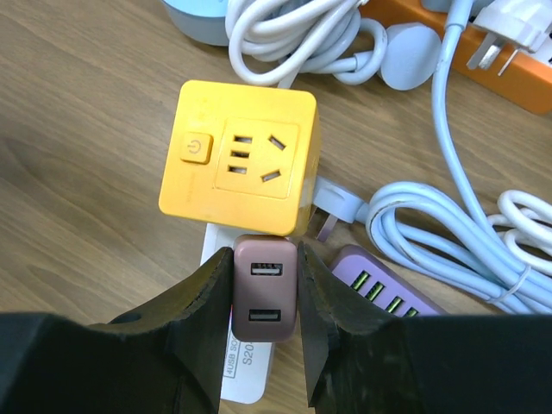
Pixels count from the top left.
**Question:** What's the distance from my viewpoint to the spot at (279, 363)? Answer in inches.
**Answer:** Depth: 8.5 in.

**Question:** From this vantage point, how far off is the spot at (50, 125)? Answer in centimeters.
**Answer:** Close to 24.2 cm.

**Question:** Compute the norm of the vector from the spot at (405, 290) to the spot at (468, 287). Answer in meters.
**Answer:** roughly 0.038 m

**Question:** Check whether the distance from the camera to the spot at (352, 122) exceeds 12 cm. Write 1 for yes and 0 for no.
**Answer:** 1

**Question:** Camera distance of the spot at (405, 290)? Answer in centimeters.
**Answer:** That's 17.9 cm.

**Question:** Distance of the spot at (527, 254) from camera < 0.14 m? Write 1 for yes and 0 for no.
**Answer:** 0

